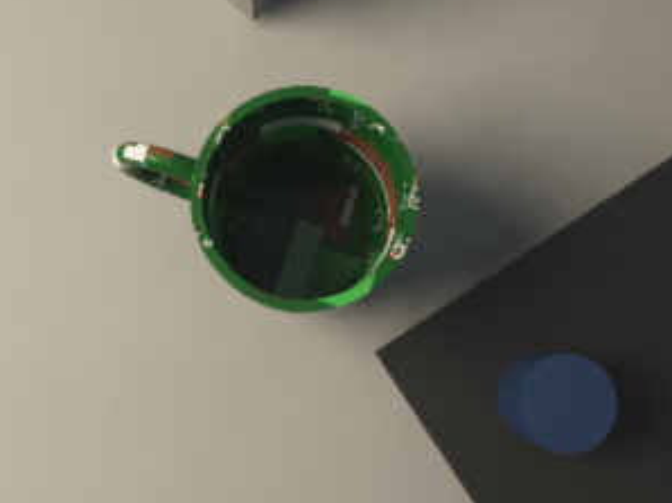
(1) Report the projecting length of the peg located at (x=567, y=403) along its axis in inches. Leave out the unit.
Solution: 1.6
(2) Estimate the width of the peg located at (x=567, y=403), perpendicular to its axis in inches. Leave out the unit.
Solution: 1.7
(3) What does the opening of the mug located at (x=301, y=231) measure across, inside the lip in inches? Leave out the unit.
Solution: 3.1
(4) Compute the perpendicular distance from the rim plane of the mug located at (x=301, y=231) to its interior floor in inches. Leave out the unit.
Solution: 4.0
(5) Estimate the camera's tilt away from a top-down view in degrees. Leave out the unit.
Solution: 6
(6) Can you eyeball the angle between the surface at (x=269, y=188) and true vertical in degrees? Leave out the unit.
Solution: 90
